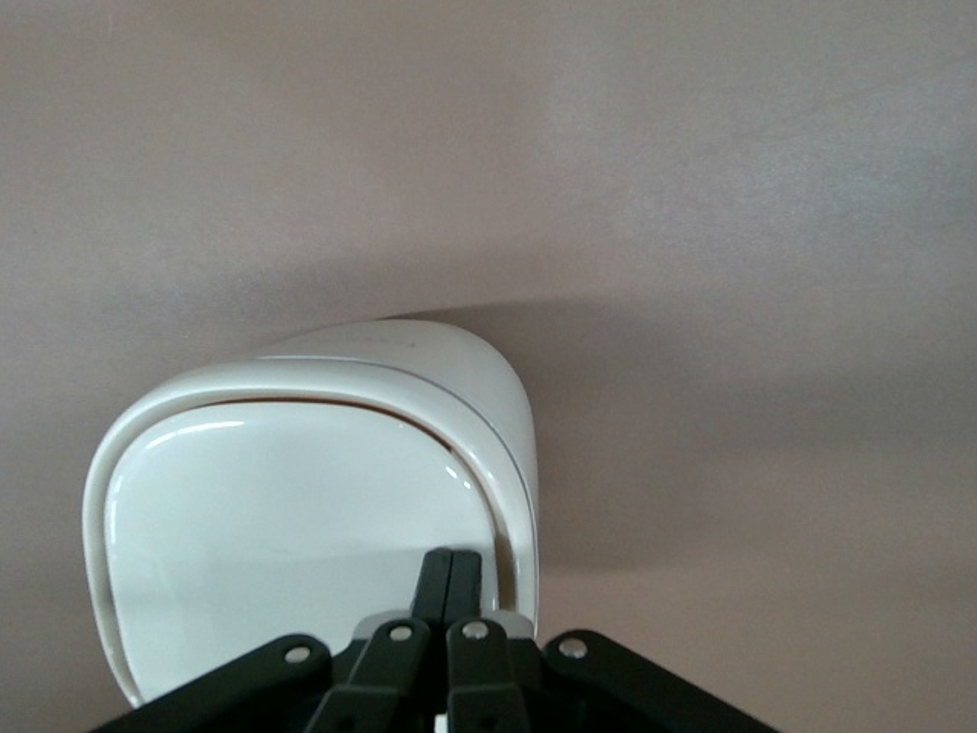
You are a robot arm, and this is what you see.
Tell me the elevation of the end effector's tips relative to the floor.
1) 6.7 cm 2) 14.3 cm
2
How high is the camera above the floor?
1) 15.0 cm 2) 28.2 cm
2
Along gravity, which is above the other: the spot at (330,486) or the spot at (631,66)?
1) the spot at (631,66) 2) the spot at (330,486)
2
